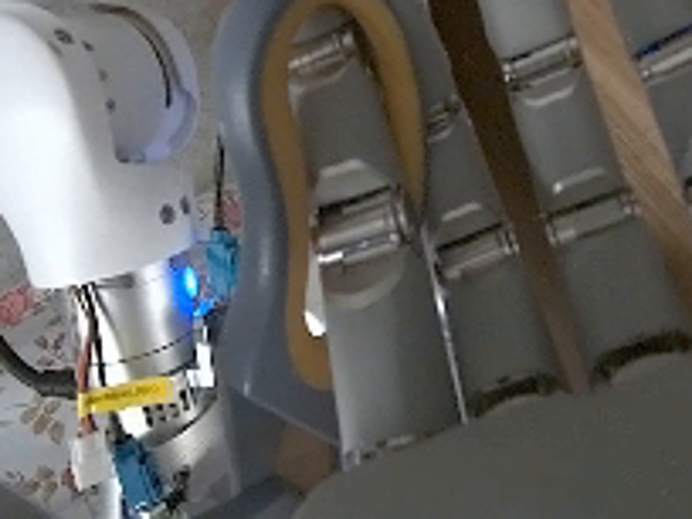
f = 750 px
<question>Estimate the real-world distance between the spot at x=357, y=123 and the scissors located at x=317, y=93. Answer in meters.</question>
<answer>Close to 0.008 m.</answer>
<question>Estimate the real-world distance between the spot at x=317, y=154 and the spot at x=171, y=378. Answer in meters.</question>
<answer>Close to 0.224 m.</answer>
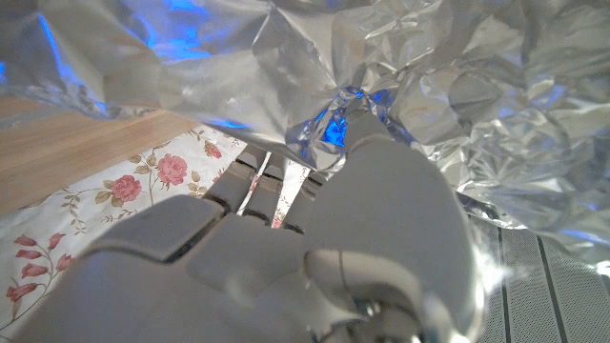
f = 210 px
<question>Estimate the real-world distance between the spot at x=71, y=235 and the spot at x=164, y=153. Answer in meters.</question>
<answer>Close to 0.202 m.</answer>
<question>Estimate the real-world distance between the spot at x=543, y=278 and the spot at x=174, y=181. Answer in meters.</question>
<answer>Close to 1.912 m.</answer>
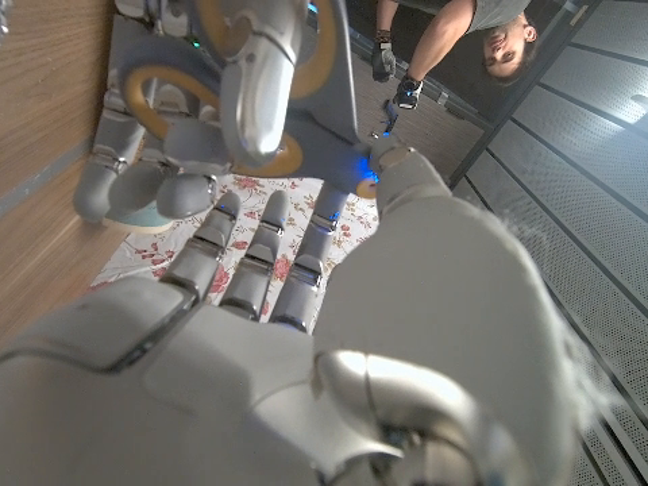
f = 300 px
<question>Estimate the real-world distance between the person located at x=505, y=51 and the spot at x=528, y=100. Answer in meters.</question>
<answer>Close to 0.624 m.</answer>
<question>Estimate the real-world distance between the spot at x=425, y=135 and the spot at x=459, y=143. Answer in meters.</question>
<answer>Close to 0.238 m.</answer>
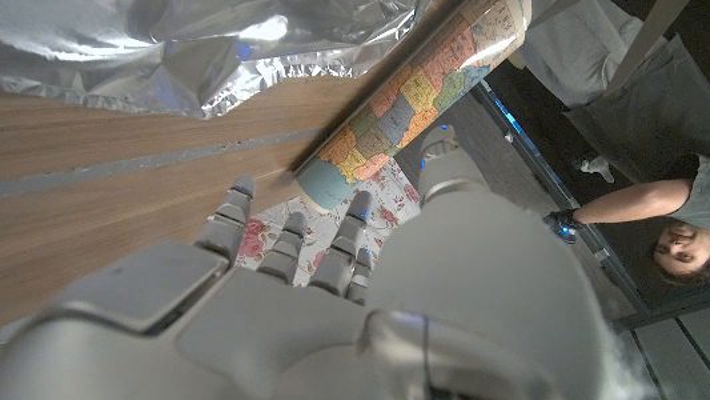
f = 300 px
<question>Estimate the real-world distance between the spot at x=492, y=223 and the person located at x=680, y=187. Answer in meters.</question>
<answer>Close to 1.485 m.</answer>
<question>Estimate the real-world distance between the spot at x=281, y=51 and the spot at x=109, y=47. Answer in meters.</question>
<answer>Close to 0.100 m.</answer>
